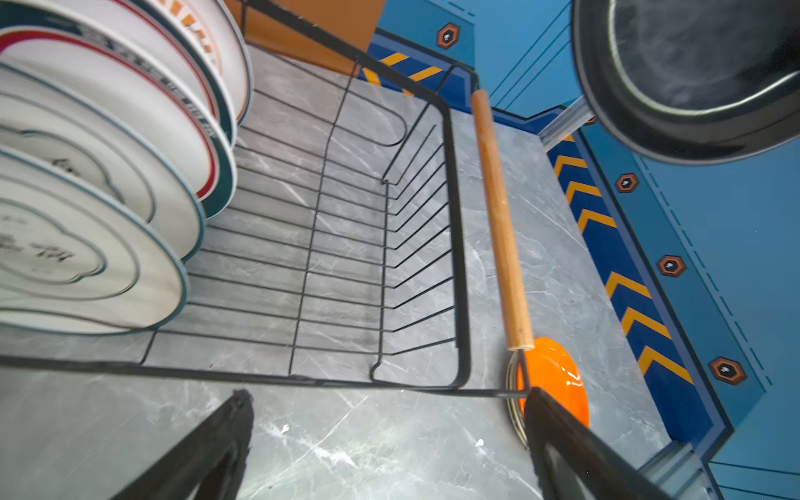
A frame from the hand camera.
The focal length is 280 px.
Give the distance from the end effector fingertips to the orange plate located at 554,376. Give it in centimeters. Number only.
44.2

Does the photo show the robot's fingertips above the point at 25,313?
no

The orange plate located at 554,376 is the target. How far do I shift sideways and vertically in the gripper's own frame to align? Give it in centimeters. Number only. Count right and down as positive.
[25.7, 27.3]

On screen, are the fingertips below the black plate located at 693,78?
yes

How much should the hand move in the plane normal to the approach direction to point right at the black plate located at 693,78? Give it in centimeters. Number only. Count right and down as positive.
[15.1, -9.5]

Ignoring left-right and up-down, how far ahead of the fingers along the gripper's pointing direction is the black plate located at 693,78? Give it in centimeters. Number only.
9.4

